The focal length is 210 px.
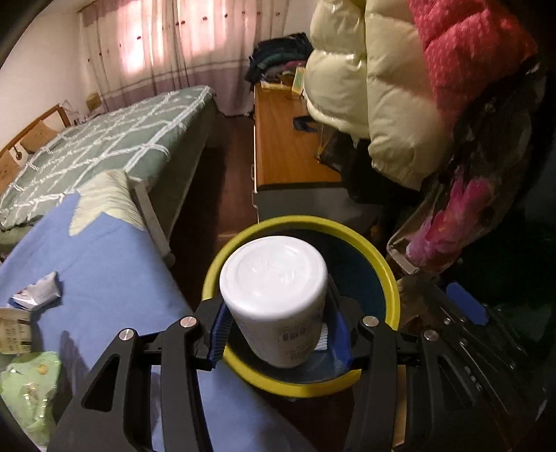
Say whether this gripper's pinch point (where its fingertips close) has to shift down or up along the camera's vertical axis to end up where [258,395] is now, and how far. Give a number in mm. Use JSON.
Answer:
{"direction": "down", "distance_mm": 105}

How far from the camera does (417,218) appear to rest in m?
0.267

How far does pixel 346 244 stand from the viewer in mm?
296

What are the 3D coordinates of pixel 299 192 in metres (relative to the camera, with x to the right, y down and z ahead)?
(0.066, -0.101, 0.589)

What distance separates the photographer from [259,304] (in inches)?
3.11

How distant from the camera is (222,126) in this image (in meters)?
2.455

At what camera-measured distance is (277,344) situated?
0.086 metres

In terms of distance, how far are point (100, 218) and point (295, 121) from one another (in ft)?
2.600

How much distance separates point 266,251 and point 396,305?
20.0 cm

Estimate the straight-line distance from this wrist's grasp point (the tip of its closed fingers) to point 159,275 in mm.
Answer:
139

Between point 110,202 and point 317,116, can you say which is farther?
point 317,116

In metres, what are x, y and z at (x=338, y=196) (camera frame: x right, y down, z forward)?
(0.184, -0.097, 0.611)

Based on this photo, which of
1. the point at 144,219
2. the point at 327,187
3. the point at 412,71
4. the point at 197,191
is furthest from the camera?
the point at 197,191

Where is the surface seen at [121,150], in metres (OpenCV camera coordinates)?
(-0.749, -0.383, 0.784)

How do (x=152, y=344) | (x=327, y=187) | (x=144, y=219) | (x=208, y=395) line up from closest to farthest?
1. (x=152, y=344)
2. (x=208, y=395)
3. (x=144, y=219)
4. (x=327, y=187)

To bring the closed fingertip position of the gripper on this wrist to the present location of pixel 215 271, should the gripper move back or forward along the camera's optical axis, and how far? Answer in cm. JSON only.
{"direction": "forward", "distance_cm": 11.4}

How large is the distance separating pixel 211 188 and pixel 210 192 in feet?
0.120

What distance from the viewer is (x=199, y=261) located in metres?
1.189

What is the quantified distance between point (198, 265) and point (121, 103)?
2.779 meters

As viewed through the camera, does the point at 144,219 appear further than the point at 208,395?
Yes

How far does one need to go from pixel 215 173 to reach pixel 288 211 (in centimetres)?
136.6

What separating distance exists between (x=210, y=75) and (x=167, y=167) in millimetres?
2068

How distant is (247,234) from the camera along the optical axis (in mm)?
284

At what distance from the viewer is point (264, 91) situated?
52.57 inches

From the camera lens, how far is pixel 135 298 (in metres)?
0.169

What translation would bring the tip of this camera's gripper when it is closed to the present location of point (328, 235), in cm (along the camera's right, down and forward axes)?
(7.6, -2.5, 17.3)

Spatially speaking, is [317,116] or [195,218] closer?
[317,116]
